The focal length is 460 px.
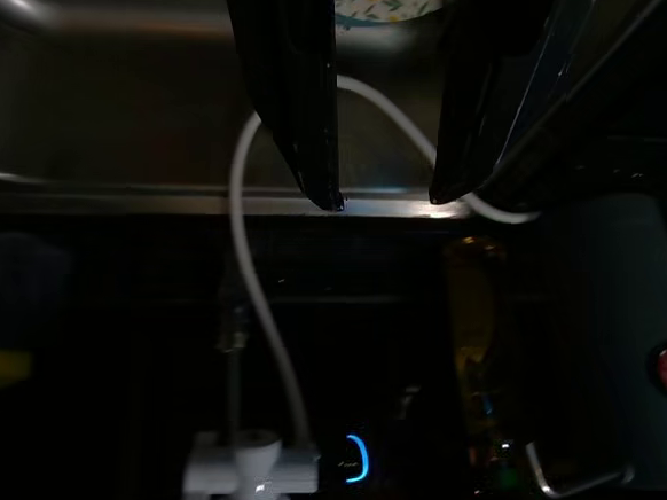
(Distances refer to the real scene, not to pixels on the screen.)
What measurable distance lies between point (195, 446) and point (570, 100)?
13.87 inches

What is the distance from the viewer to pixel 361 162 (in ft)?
1.521

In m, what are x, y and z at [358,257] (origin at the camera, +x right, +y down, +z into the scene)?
(0.029, 0.009, 0.538)

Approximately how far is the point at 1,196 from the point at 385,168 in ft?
1.183

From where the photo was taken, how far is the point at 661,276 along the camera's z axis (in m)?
0.371

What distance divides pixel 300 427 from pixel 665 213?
0.409 m

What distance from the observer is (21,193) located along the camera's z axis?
1.395 feet

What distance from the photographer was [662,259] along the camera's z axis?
1.243 feet

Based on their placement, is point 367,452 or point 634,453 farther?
point 367,452

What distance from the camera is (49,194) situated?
428 millimetres

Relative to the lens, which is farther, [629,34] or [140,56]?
[140,56]

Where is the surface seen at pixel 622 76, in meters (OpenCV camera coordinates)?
(0.183, -0.110, 0.283)

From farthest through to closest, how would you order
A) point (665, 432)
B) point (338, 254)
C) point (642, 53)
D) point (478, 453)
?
point (338, 254) > point (478, 453) > point (665, 432) > point (642, 53)

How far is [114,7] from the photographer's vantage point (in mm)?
459

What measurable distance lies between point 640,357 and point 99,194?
0.491m

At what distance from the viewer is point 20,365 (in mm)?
435

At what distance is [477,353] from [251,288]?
25.0cm

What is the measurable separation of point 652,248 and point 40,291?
570 mm

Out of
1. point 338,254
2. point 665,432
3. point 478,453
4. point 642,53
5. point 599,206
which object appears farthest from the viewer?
point 338,254

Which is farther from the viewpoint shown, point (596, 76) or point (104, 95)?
point (104, 95)

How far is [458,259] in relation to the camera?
50.9cm

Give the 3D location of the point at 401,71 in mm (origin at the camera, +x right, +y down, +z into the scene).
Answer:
(70, -185, 474)

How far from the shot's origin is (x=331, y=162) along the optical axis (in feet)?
0.301
